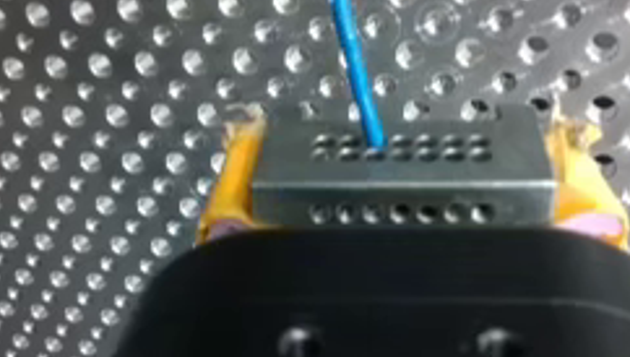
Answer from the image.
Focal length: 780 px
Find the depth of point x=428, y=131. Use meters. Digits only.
0.133
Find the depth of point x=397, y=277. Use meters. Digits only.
0.084
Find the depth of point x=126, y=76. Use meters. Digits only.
0.300
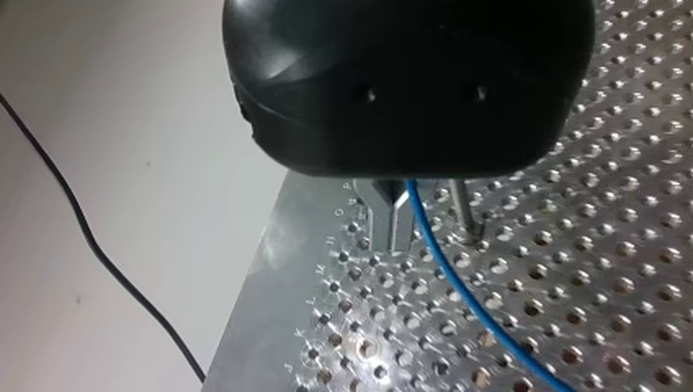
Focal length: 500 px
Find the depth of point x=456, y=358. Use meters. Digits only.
0.256
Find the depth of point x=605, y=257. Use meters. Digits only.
0.259
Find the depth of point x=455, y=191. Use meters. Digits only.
0.253
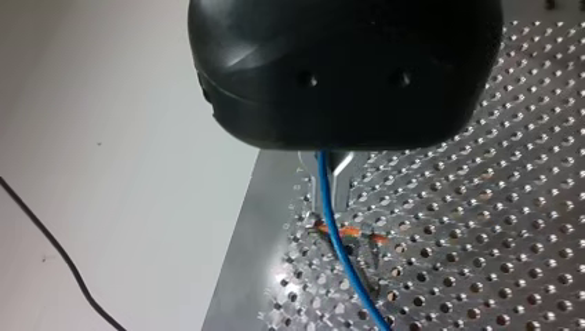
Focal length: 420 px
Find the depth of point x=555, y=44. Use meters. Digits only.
0.398
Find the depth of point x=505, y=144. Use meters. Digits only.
0.366
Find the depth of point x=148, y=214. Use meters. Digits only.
0.840
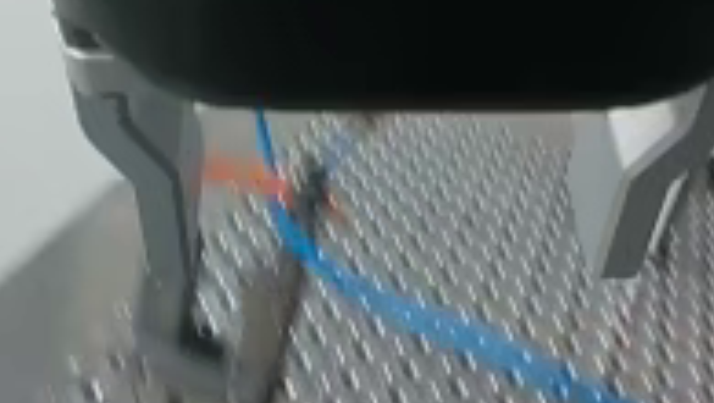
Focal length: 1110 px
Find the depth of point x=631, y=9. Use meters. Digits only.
0.089
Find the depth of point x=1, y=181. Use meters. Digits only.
1.488
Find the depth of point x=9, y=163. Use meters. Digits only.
1.470
